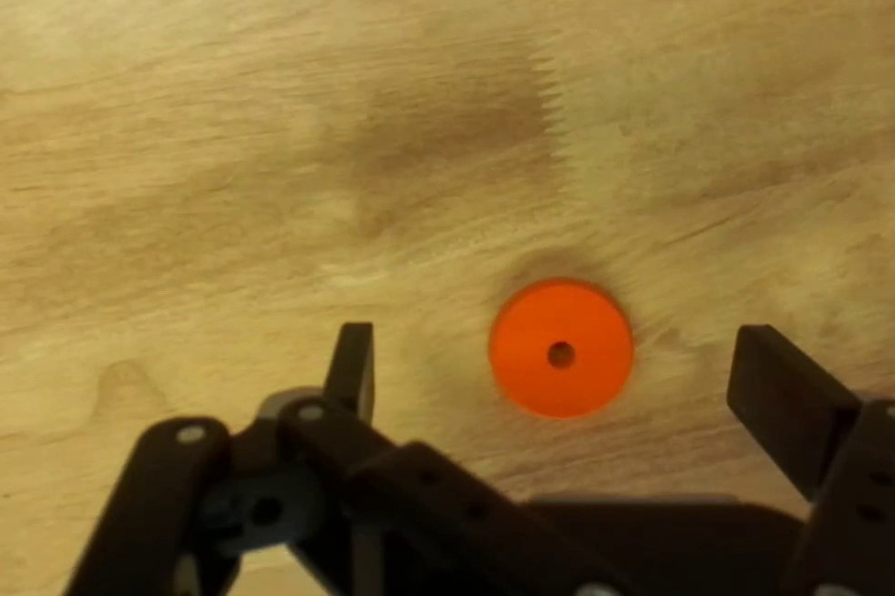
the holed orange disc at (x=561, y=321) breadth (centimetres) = 3.7
